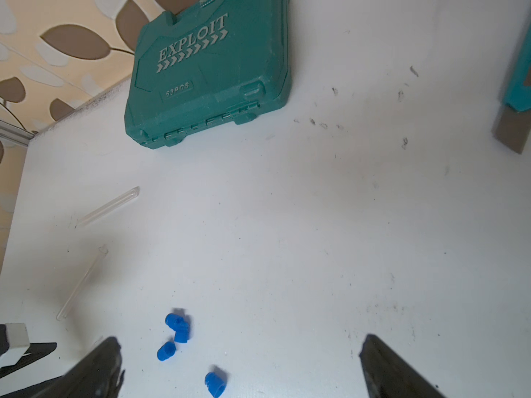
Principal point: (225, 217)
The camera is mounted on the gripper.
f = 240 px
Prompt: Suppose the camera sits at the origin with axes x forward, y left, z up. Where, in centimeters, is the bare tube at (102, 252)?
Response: [41.8, 22.7, -6.4]

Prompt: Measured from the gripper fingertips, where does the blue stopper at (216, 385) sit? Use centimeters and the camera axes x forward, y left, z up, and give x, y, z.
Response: [16.4, 2.1, -12.1]

